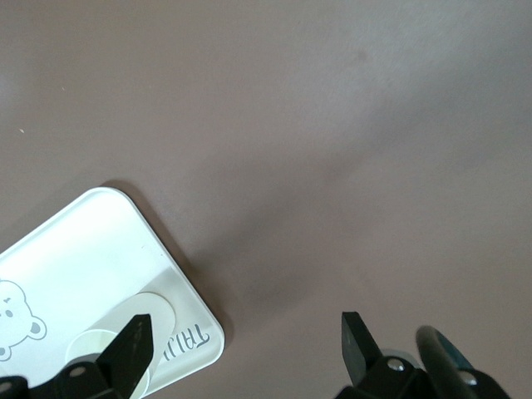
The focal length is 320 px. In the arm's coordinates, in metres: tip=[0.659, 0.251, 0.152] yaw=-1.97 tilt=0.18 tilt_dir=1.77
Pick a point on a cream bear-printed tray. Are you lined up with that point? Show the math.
Cream bear-printed tray: at (96, 255)
Spot straight below the gripper: (278, 228)
Offset right in the image ≈ -0.193 m
Offset up in the image ≈ -0.034 m
Image right, in the arm's axes = (cos(yaw), sin(yaw)) = (cos(-1.97), sin(-1.97)) = (-0.389, -0.921)
Image up, in the arm's axes = (-sin(yaw), cos(yaw)) = (0.921, -0.389)
Move = offset right · image right + offset up · image up = -0.193 · (-0.389, -0.921) + (-0.034) · (0.921, -0.389) = (0.044, 0.191) m
New position = tip + move = (0.659, 0.251) + (0.044, 0.191) = (0.703, 0.442) m
Length of the move = √(0.044² + 0.191²) = 0.196 m
Lined up (within 0.02 m)? 0.196 ≥ 0.02, so no
